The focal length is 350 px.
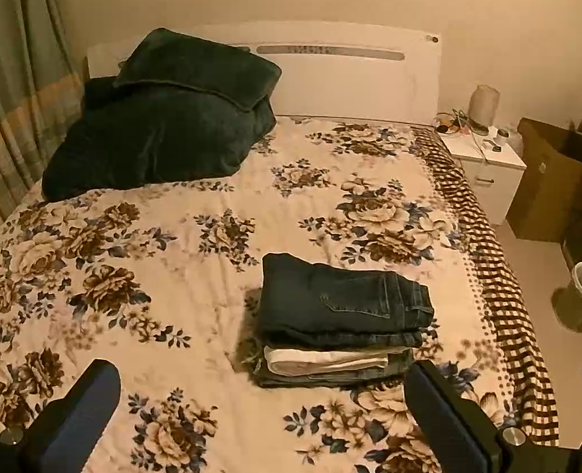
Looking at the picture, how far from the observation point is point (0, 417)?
47.4 centimetres

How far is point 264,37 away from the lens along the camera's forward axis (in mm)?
1346

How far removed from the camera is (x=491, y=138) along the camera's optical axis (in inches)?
58.88

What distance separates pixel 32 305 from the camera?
0.704 m

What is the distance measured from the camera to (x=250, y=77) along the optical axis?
1.258 metres

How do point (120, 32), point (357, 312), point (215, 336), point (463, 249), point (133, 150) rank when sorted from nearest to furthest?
point (357, 312) < point (215, 336) < point (463, 249) < point (133, 150) < point (120, 32)

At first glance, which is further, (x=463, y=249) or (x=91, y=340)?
(x=463, y=249)

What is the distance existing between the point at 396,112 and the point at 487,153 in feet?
1.550

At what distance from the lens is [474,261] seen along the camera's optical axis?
2.784 ft

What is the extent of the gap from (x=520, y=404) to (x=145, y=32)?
1.920 metres

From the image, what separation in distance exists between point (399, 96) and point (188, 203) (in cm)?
109.0

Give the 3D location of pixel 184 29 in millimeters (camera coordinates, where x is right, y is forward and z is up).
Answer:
(-462, 1326, 960)

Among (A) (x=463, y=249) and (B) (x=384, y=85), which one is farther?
(B) (x=384, y=85)

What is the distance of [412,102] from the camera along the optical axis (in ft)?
4.878

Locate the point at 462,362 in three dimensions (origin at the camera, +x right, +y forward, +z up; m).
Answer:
(0.368, 0.631, -0.256)

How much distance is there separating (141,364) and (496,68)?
6.252 feet

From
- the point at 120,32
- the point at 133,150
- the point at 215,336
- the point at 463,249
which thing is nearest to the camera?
the point at 215,336

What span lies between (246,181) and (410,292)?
688mm

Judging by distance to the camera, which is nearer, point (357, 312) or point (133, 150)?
point (357, 312)

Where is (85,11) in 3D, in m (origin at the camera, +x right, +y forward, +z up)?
(-0.972, 1.212, 1.144)

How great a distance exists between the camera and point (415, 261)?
2.797 ft

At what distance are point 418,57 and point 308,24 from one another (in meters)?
0.517

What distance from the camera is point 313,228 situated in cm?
94.5
